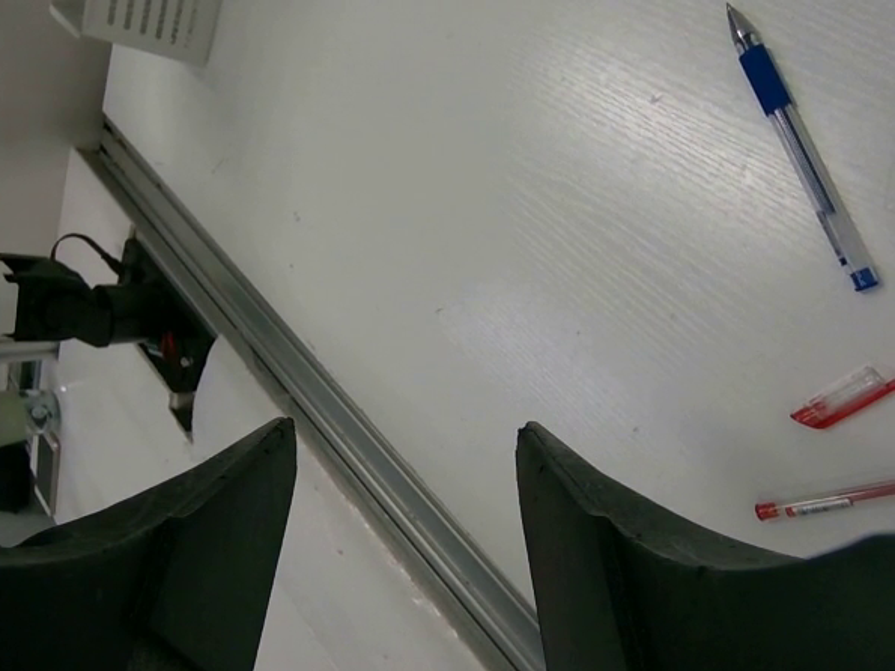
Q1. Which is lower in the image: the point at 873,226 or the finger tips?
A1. The finger tips.

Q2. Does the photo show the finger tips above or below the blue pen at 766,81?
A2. Below.

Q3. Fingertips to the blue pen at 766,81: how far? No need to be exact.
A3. 23 cm.

